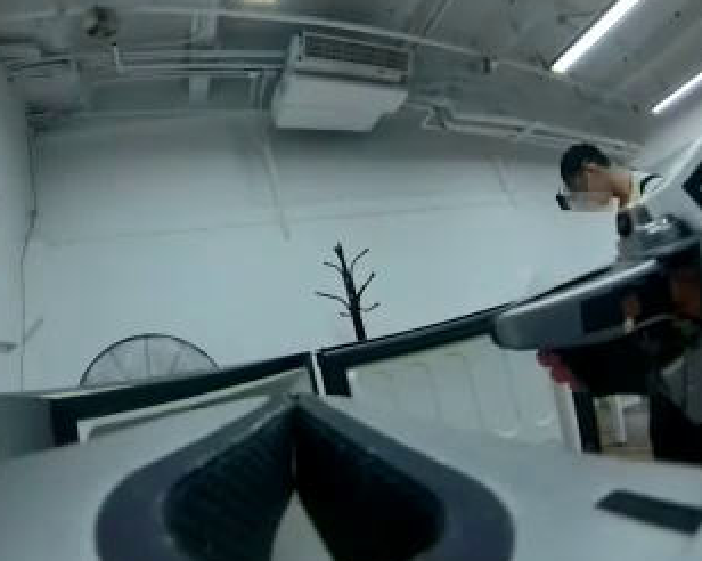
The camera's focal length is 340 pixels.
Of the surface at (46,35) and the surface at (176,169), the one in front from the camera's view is the surface at (46,35).
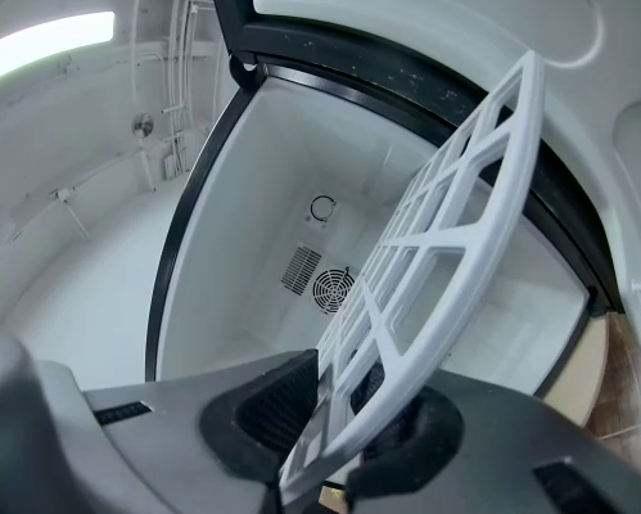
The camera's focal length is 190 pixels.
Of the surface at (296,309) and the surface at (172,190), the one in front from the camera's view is the surface at (296,309).
